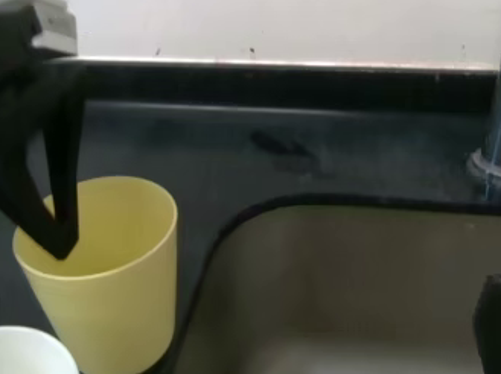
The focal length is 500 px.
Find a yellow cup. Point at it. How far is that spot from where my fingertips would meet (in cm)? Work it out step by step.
Where the fingertips would meet: pixel (237, 291), depth ≈ 9.7 cm
Yellow cup: pixel (107, 289), depth ≈ 21.7 cm
Ahead = object depth - fingertip depth = 21.7 - 9.7 = 12.0 cm
Right of the fingertips ≈ -5.6 cm
Down from the fingertips ≈ 4.2 cm
Total distance = sqrt(ahead^2 + right^2 + down^2) = sqrt(12.0^2 + (-5.6)^2 + 4.2^2) = 13.9 cm
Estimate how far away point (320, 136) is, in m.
0.472
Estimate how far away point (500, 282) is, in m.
0.091
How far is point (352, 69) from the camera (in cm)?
48.5
